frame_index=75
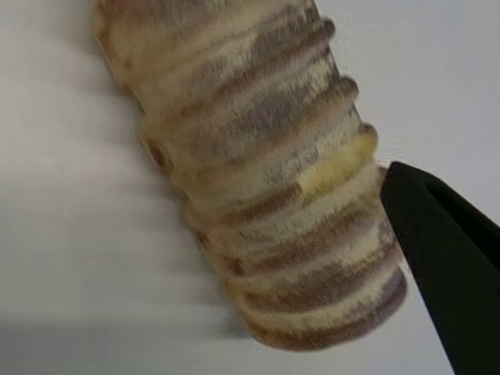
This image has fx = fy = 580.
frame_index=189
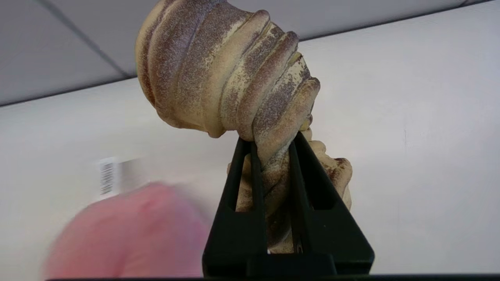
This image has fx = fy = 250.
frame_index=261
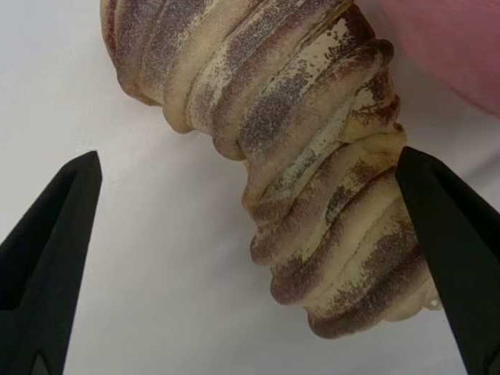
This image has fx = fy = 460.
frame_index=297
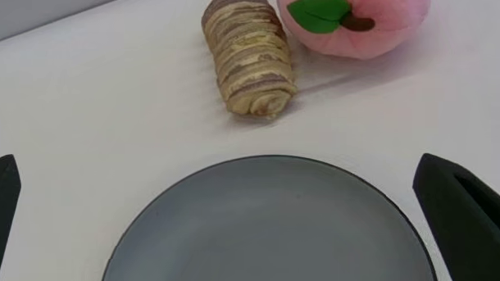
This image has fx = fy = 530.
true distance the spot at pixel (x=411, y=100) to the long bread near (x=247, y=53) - 0.138 metres
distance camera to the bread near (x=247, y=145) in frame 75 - 0.167 metres
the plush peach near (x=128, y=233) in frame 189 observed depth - 0.178 metres
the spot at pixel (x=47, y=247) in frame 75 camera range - 0.175 metres
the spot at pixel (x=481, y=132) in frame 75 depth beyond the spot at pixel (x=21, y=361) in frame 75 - 0.116 metres
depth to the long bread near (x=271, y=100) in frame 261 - 0.121 metres
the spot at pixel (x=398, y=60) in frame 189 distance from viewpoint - 0.294 metres
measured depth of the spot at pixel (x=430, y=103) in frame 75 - 0.269 metres
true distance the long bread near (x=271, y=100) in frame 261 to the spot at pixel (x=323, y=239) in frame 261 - 0.041 metres
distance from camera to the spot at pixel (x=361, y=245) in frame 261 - 0.129 metres
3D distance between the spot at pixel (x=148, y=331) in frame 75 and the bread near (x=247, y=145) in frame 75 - 0.074 metres
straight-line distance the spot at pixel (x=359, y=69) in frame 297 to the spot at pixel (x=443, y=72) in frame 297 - 0.067 metres
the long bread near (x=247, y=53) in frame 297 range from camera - 0.460 metres
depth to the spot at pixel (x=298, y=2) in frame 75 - 0.176 metres
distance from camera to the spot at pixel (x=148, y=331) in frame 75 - 0.193 metres
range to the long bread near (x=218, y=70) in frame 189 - 0.089 metres
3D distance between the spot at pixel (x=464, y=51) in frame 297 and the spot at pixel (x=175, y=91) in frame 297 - 0.253 metres
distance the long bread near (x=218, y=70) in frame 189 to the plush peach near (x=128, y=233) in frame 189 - 0.148 metres
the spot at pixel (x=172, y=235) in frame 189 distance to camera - 0.190 metres
